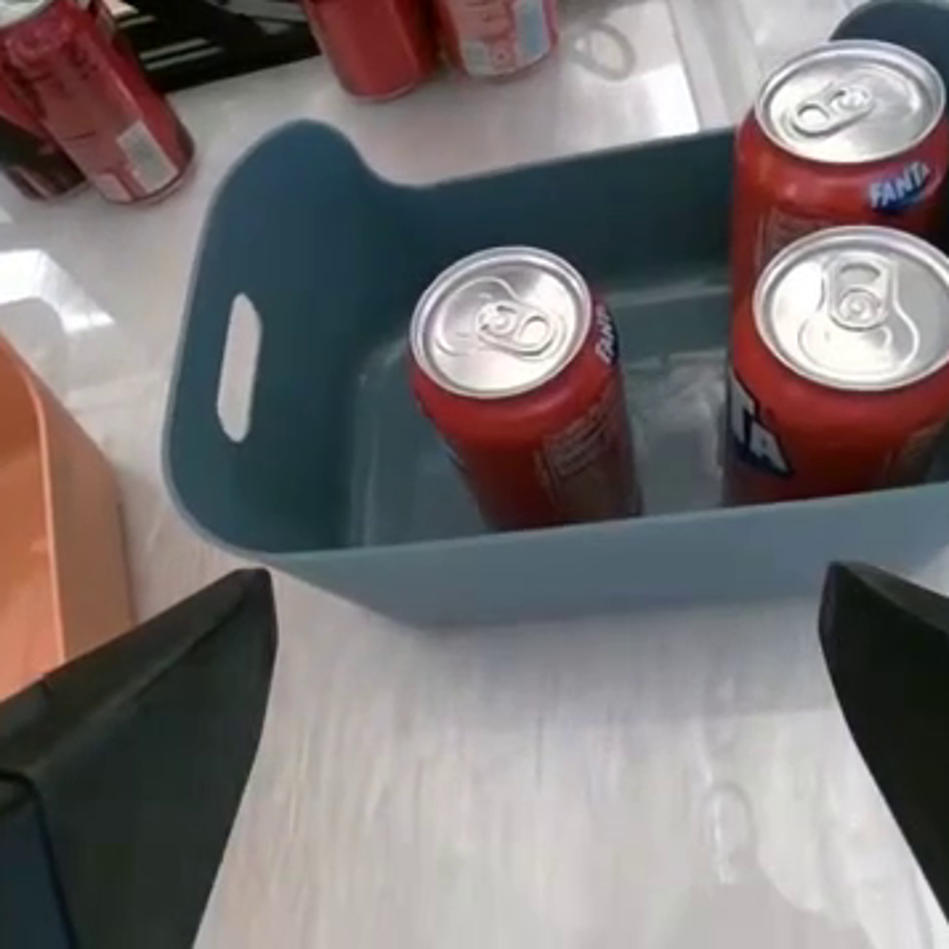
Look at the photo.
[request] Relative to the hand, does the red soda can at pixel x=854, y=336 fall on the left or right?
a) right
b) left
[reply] a
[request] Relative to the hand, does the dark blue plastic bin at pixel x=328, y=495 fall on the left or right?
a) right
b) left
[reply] b
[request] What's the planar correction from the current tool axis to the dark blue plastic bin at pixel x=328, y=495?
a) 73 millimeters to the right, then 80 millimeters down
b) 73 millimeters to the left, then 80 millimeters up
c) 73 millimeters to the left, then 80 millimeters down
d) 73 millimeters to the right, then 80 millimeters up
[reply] c
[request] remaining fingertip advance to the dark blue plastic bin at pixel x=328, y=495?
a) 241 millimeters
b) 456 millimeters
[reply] a
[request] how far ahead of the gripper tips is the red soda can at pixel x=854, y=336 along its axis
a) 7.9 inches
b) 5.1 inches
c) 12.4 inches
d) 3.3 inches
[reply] b
